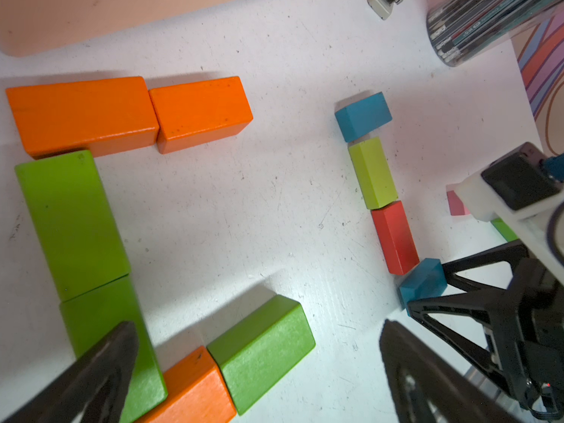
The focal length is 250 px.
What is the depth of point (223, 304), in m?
0.167
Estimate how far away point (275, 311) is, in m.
0.165
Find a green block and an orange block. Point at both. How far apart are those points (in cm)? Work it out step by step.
Green block: pixel (268, 342), depth: about 14.8 cm
Orange block: pixel (97, 115), depth: about 12.4 cm
Gap in the image plane: about 14.5 cm
Depth gap = 14.8 - 12.4 = 2.4 cm
Distance = sqrt(gap in the image plane^2 + depth gap^2) = sqrt(14.5^2 + 2.4^2) = 14.7 cm
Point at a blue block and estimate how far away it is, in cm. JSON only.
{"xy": [366, 114], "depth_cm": 23.5}
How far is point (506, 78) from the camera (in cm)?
43.2
